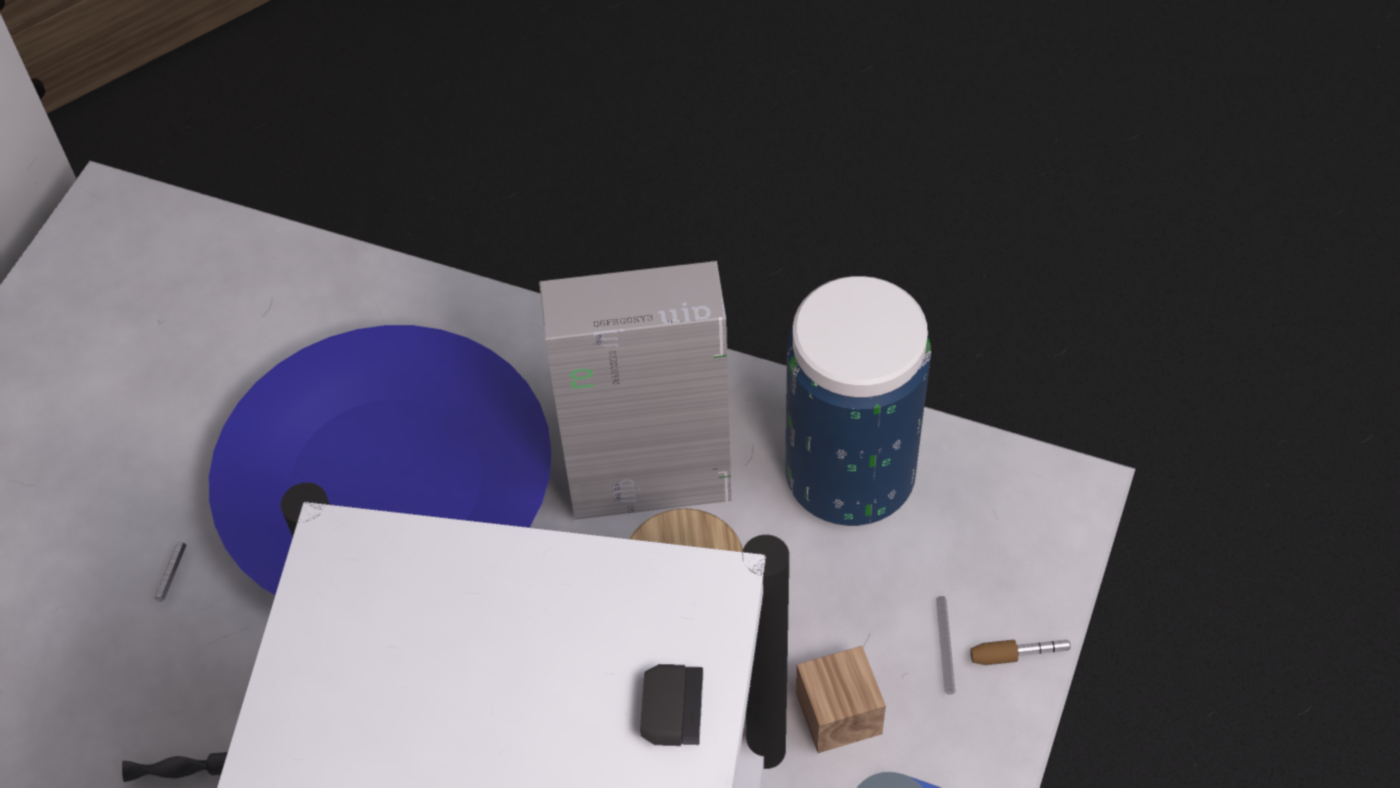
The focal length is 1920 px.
### Which is closer to where the photo was taken from, the spot at pixel <448, 39> or the spot at pixel <359, 359>?
[A] the spot at pixel <359, 359>
[B] the spot at pixel <448, 39>
[A]

### How far into the scene is the jar near <855, 399>, counting from the camera?
[A] 100.2cm
[B] 190.2cm
[A]

### Which object lies further away from the lens, the spot at pixel <671, 301> or the plate near <379, 439>?
[A] the spot at pixel <671, 301>
[B] the plate near <379, 439>
[B]

### How distant is the spot at pixel <671, 301> from the box near <640, 387>?
[A] 2.7cm
[B] 5.8cm
[C] 26.8cm
[D] 12.5cm
[B]

### What's the z-distance of the box near <640, 387> from the camera?
[A] 101.3cm
[B] 55.2cm
[A]

### Depth of the spot at pixel <676, 322> from the viewer?
[A] 97.0cm
[B] 173.8cm
[C] 311.3cm
[A]

### Find the depth of the spot at pixel <480, 257>.
[A] 377.0cm
[B] 207.8cm
[B]

### More than 240cm between the camera and the spot at pixel <603, 426>?
[A] No
[B] Yes
[A]

